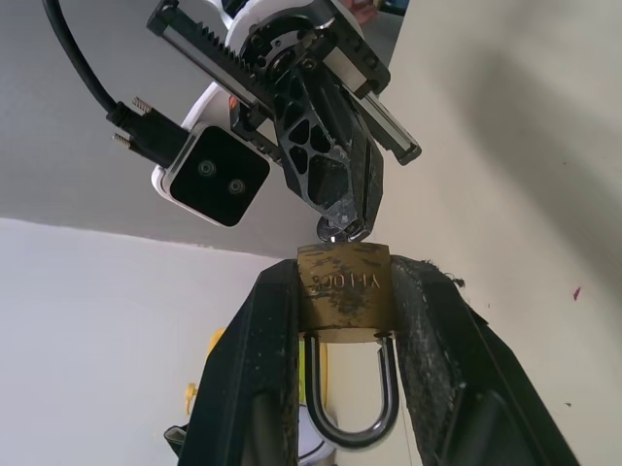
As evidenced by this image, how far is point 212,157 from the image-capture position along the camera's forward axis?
180 millimetres

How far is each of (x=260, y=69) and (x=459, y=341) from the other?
0.393 feet

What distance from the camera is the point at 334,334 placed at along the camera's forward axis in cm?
9.3

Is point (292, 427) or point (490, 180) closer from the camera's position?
point (292, 427)

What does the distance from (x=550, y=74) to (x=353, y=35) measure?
0.177 m

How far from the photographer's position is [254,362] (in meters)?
0.063

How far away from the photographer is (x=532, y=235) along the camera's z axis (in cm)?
24.0

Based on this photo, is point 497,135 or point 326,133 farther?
point 497,135

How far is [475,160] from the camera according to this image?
0.324 meters

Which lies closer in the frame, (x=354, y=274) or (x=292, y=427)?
(x=292, y=427)

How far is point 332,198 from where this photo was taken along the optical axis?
0.112 metres

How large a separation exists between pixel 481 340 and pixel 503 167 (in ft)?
0.827

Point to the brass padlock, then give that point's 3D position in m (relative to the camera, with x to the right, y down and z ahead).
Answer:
[344, 293], at (0.007, 0.013, 0.090)

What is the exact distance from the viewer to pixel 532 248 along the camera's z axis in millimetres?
238

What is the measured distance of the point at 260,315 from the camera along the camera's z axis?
7.2 centimetres

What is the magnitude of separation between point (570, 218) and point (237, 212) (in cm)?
18.0

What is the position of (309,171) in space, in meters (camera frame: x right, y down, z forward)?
(-0.001, -0.021, 0.121)

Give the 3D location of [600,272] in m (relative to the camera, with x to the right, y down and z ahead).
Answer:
(0.141, 0.016, 0.189)
